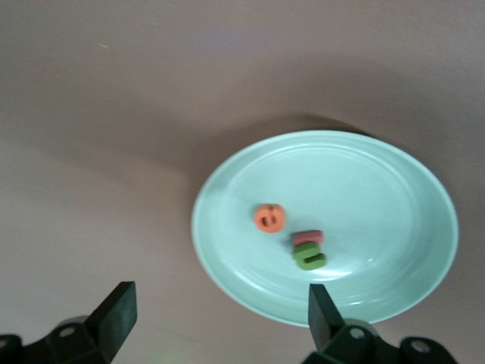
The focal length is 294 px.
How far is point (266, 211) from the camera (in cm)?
23.9
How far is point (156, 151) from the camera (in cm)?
24.3
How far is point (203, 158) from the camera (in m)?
0.238
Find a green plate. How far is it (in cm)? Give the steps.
Location: (394, 220)
Endpoints: (193, 234), (457, 221)
Size in pixels = sqrt((457 - 193)^2 + (234 - 221)^2) = 264 px
Physical size: about 19.3 cm
Depth = focal length * physical size / size in pixels = 294 * 19.3 / 264 = 21.5 cm
